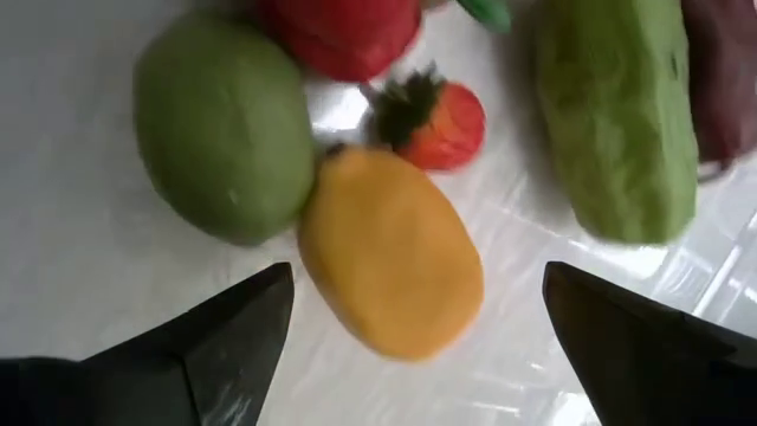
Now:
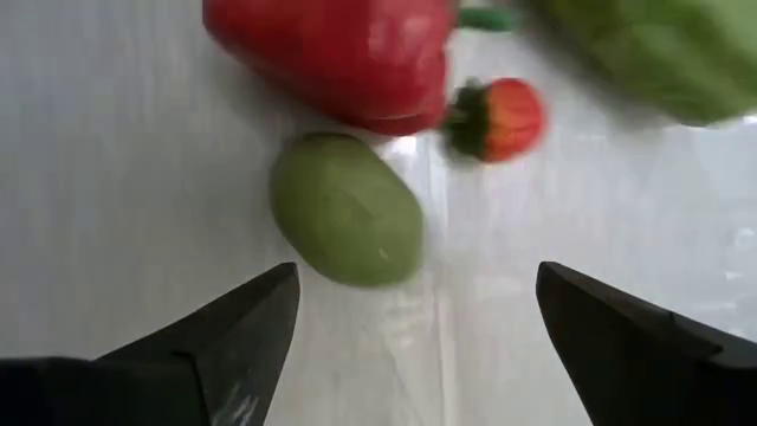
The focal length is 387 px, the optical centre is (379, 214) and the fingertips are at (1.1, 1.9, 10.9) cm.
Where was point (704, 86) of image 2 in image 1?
[618, 204]
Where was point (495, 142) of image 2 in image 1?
[421, 141]
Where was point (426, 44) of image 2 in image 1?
out of view
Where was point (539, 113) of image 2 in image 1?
[479, 141]
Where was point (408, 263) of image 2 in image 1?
[262, 224]
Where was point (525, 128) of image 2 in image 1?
[458, 146]
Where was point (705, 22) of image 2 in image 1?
[650, 150]
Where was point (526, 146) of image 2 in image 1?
[450, 165]
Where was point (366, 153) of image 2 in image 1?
[286, 74]
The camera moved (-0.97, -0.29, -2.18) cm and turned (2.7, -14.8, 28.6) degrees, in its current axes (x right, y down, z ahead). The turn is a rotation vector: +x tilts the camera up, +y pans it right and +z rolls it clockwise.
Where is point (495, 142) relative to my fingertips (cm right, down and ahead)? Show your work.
Same point in image 1: (421, 141)
Lens distortion: small
Without the rotation = (421, 141) rotated by (-2.7, 14.8, -28.6) degrees = (484, 119)
Parallax in y = 119 - 142 = -23 px
Pixels from centre = 119 - 214 = -95 px
Depth = (focal length * move down - pixels from centre * move ahead) / parallax = (387 * (-0.29) - (-95) * (-2.18)) / (-23) = (-112.23 - 207.1) / (-23) = -319.33 / (-23) = 13.9 cm
Right of the camera = (x - centre x) * depth / focal length = (495 - 379) * 13.9 / 387 = 4.2 cm
Down from the camera = (y - centre y) * depth / focal length = (142 - 214) * 13.9 / 387 = -2.6 cm
Offset = (right, down, depth) - fingertips = (4.2, -2.6, 13.9) - (1.1, 1.9, 10.9) = (3.1, -4.5, 3.0) cm
Would closing now pinch that exact spot? no
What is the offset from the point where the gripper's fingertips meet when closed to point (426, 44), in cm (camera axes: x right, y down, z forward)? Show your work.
Same point in image 1: out of view, so can't triangulate
Depth by eye ≈ 10.5 cm
Right of the camera = (x - centre x) * depth / focal length = (426 - 379) * 10.5 / 387 = 1.3 cm
Down from the camera = (y - centre y) * depth / focal length = (44 - 214) * 10.5 / 387 = -4.6 cm
Offset = (right, down, depth) - fingertips = (1.3, -4.6, 10.5) - (1.1, 1.9, 10.9) = (0.2, -6.5, -0.4) cm
Would closing now pinch that exact spot? no
